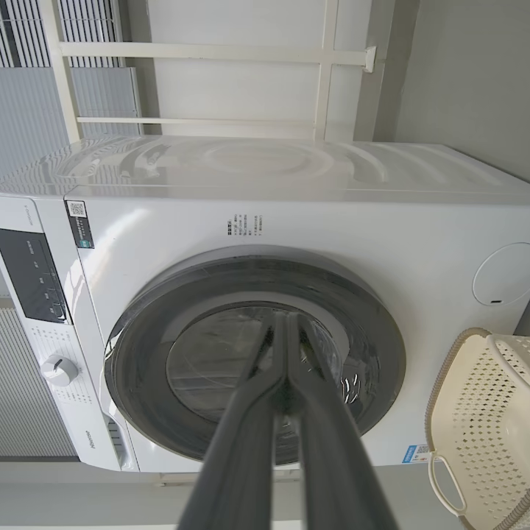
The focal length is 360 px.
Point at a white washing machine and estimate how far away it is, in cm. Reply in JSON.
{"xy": [169, 236], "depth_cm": 45.0}
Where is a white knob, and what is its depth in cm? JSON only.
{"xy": [58, 369], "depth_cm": 53.8}
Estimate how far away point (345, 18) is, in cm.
102.4
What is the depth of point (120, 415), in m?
0.591
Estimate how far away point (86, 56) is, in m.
0.921
